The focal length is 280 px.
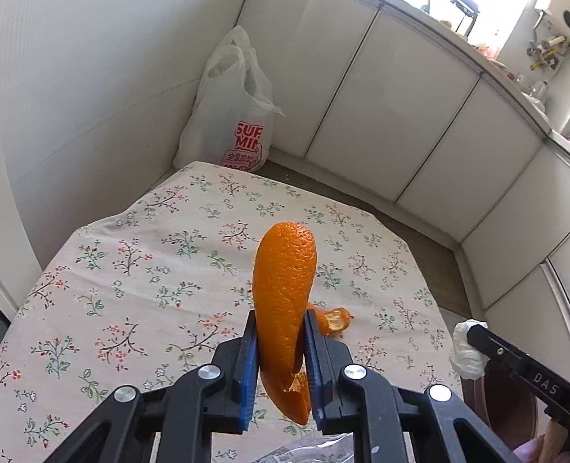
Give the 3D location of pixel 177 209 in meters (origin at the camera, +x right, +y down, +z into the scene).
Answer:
(-0.155, -0.034, 0.380)

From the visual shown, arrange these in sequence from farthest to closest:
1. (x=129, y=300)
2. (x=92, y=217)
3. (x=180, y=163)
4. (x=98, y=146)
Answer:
(x=180, y=163) > (x=92, y=217) > (x=98, y=146) > (x=129, y=300)

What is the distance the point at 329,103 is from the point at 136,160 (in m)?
0.627

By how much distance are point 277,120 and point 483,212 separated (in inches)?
36.73

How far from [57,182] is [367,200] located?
103.1 cm

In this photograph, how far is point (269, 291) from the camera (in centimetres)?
10.5

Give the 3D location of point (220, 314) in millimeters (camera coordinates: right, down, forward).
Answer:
(-72, 92, 294)

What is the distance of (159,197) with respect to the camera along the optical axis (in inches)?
14.95

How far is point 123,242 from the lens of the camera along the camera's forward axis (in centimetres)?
31.2

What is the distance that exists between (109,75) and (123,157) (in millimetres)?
222

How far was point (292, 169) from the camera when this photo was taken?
1060mm

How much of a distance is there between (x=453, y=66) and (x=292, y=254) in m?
0.971

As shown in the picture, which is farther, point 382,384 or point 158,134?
point 158,134

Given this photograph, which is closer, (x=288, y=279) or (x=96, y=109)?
(x=288, y=279)

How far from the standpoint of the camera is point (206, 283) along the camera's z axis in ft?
1.040

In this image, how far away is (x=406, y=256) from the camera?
51.7cm

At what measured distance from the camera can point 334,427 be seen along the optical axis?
0.060 m

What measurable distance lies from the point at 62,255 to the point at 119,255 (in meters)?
0.078

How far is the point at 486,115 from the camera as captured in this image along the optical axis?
29.09 inches

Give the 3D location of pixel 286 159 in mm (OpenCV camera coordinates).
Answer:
(5, -277, 1036)

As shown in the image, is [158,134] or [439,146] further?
[439,146]

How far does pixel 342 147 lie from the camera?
37.85 inches

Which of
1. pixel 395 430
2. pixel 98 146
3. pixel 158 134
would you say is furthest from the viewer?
pixel 158 134
